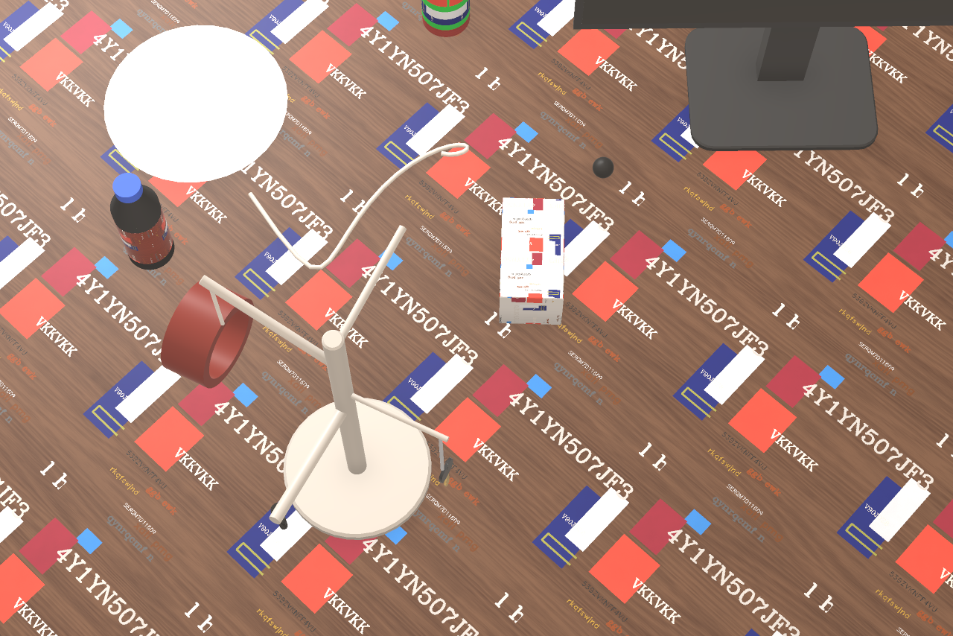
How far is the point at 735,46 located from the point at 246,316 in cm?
72.5

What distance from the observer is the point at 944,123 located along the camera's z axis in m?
2.067

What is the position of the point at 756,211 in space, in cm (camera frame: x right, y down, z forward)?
(32.3, -12.4, 201.9)

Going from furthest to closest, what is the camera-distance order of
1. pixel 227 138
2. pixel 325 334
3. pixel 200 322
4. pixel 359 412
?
pixel 227 138 → pixel 359 412 → pixel 200 322 → pixel 325 334

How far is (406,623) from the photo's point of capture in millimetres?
1819

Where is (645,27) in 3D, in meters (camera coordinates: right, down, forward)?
(0.190, -0.326, 1.958)

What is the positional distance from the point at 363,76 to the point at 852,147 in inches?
23.01

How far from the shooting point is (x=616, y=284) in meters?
1.981

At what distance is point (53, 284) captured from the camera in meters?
1.983

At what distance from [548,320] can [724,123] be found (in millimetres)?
331

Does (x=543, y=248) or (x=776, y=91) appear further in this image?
(x=776, y=91)

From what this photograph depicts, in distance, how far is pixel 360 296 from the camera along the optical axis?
160.7 centimetres

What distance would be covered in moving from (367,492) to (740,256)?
1.665ft

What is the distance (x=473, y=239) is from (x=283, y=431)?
0.313 meters

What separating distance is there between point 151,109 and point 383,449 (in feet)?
1.703

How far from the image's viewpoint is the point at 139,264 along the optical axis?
6.503 ft

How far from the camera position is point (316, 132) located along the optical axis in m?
2.064

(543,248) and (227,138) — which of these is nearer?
(543,248)

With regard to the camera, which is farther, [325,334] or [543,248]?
[543,248]

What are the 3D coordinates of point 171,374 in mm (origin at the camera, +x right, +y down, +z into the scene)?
(-338, 63, 1936)

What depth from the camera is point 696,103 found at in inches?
81.41

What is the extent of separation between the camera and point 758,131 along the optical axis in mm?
2052

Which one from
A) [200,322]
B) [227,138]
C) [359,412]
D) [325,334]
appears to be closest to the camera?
[325,334]
